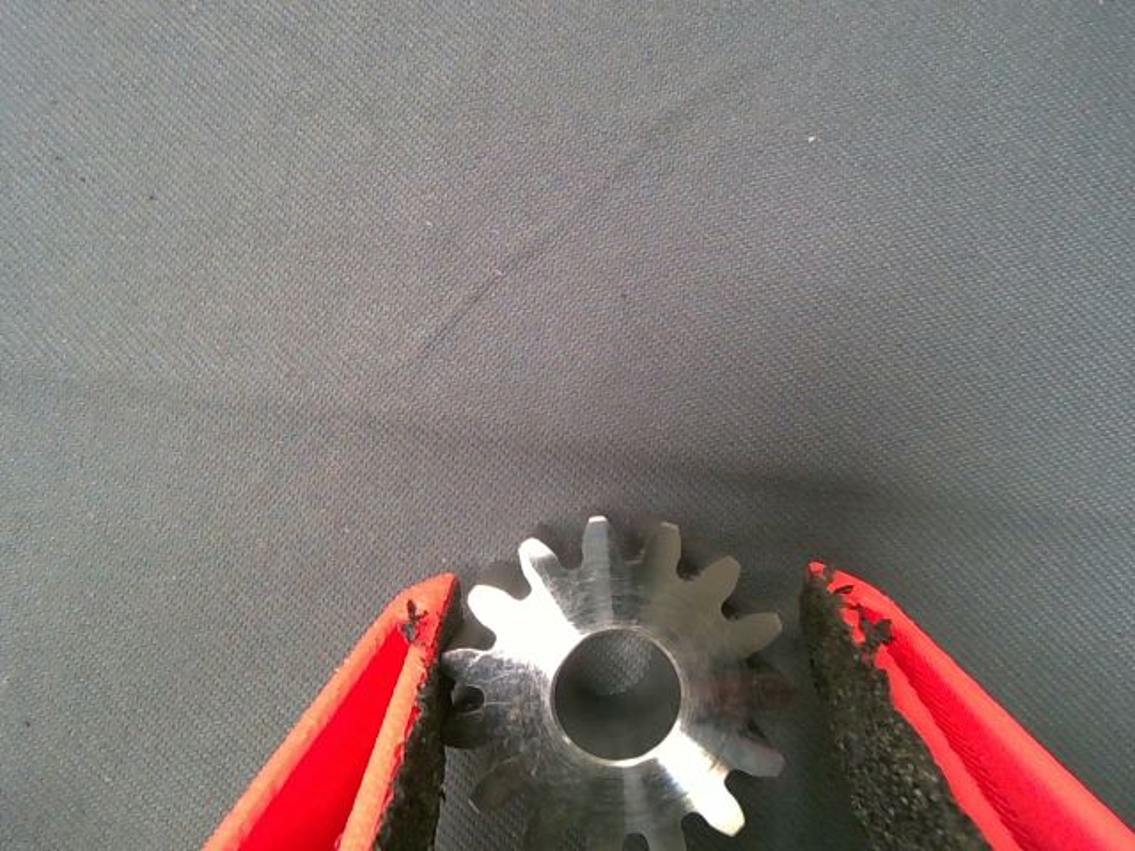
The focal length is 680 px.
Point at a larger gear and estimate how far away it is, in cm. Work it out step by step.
Location: (616, 766)
Edge pixels: (462, 688), (758, 681)
Apparent span = sqrt((758 - 462)**2 + (688 - 681)**2) = 296 px
True span ~ 3.6 cm
Depth = focal length * true span / apparent span = 680 * 3.6 / 296 = 8.3 cm
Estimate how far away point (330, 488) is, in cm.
10.5
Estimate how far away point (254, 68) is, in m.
0.110
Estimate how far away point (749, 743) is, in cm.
7.8
